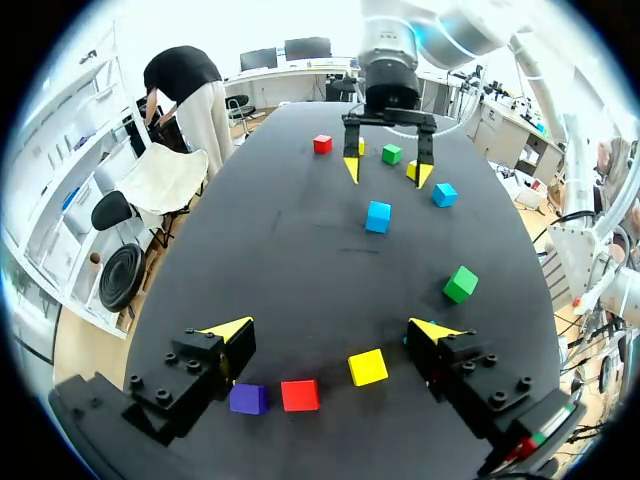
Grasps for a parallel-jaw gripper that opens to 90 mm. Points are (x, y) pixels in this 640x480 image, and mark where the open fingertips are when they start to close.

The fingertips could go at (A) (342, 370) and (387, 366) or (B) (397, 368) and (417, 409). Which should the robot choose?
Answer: A

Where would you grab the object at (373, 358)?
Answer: [[339, 375], [389, 361]]

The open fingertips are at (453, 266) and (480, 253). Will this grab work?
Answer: No

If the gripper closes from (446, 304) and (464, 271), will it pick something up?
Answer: Yes

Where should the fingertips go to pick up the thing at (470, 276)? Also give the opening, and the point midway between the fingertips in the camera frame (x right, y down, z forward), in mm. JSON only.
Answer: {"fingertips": [[437, 273], [476, 300]], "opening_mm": 67, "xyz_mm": [165, 55, 233]}

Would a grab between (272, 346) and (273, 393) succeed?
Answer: No

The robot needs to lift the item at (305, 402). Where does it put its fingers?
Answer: [[276, 395], [329, 391]]

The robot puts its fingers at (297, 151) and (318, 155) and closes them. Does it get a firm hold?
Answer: No

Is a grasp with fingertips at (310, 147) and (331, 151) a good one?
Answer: Yes

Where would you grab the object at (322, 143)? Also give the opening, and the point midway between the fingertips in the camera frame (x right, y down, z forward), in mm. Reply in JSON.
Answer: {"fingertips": [[312, 154], [335, 143]], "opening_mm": 74, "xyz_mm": [-11, -210, 428]}

